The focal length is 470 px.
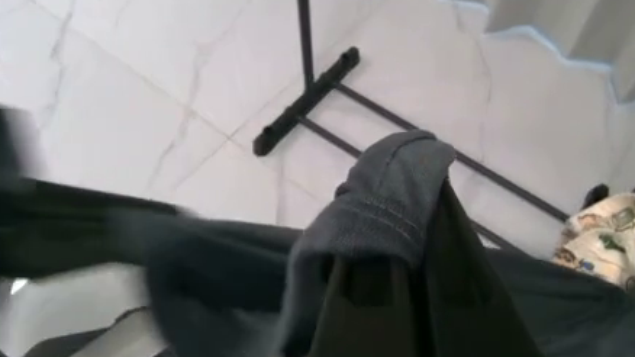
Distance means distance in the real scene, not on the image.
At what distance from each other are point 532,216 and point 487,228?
0.373 ft

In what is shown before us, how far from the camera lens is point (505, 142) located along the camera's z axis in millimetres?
1148

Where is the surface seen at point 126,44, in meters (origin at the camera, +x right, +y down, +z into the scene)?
(-0.519, -0.368, 1.321)

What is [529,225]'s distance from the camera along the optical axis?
3.372ft

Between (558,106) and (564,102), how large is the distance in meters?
0.026

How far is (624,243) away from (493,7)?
3.225 ft

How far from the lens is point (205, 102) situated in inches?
48.02

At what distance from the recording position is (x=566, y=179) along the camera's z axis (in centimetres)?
109.0

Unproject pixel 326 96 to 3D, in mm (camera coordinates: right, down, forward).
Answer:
(26, -215, 1225)

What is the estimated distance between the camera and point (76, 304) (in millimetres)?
966

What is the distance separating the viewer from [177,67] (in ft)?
4.191

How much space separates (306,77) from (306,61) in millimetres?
56

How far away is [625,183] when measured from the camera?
42.31 inches

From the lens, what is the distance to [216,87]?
124.3 centimetres

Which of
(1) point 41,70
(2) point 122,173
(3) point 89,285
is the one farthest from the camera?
(1) point 41,70

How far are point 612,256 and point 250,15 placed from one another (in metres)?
1.168

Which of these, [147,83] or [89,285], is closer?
[89,285]

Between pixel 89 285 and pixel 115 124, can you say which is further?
pixel 115 124

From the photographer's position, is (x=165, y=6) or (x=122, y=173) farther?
(x=165, y=6)

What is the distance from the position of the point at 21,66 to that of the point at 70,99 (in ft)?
0.622

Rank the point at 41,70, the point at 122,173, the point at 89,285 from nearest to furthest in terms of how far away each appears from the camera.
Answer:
the point at 89,285, the point at 122,173, the point at 41,70

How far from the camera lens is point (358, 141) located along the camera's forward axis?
45.25 inches

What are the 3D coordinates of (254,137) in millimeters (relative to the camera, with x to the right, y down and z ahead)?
(-152, -102, 1163)
